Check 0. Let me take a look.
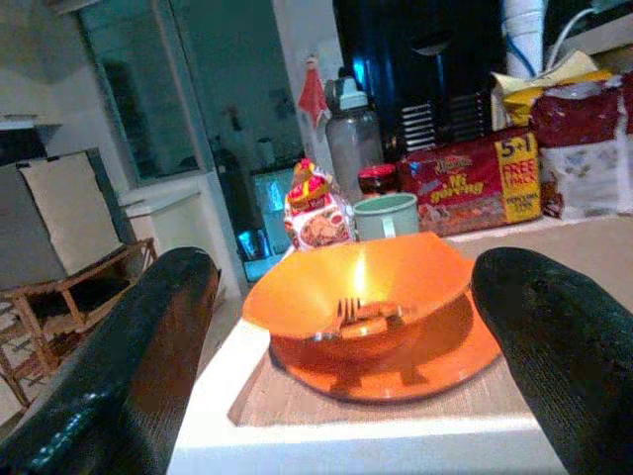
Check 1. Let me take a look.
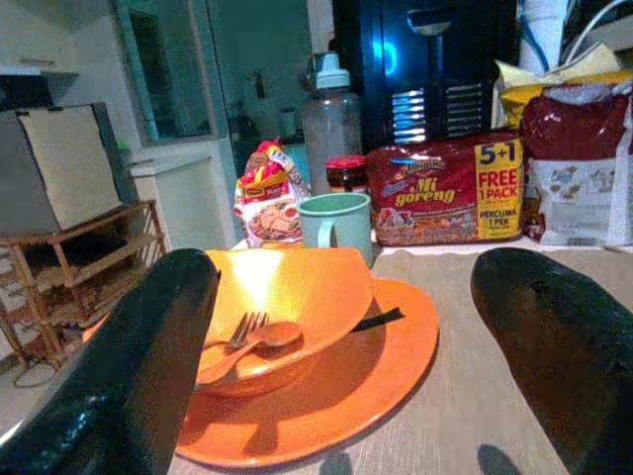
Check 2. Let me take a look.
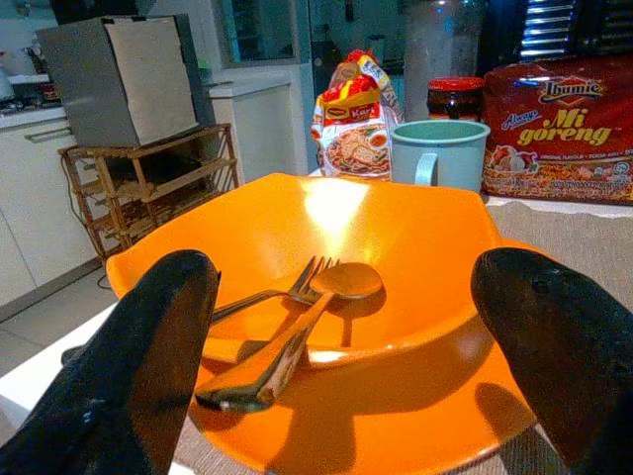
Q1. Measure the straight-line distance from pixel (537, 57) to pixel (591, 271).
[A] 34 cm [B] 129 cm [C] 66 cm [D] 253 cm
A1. A

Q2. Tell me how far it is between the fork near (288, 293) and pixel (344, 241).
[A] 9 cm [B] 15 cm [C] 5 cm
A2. C

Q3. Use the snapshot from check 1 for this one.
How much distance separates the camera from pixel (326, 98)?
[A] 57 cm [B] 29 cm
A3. A

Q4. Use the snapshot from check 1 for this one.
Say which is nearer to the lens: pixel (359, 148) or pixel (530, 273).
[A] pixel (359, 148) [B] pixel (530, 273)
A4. B

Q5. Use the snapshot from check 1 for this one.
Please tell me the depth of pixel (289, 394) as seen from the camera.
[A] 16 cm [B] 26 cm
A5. B

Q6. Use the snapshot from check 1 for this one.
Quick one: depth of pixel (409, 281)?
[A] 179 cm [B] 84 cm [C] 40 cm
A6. C

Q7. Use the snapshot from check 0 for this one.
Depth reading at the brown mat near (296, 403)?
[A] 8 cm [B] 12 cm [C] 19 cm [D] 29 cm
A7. D

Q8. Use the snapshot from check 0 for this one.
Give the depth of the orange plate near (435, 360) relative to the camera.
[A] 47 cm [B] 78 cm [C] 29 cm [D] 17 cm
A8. C

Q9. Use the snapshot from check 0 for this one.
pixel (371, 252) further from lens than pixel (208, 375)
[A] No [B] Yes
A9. B

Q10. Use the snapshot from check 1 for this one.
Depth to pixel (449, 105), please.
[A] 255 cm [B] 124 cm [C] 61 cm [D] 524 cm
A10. C

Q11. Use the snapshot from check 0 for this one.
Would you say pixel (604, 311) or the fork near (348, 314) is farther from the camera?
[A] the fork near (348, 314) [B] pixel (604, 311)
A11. A

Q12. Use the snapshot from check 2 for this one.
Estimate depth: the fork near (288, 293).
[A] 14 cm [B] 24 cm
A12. B

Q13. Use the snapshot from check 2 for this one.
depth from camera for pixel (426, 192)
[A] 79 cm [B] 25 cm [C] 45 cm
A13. B

